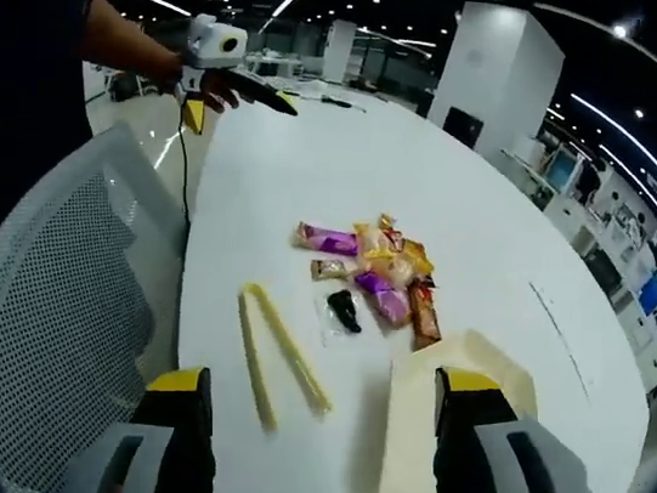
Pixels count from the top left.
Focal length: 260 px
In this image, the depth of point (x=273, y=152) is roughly 513 millimetres.
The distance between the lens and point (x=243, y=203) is 359 millimetres.
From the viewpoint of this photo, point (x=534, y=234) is 591 millimetres away.
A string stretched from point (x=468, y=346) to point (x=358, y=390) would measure 134 millimetres.
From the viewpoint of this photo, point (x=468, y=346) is 238 millimetres away.
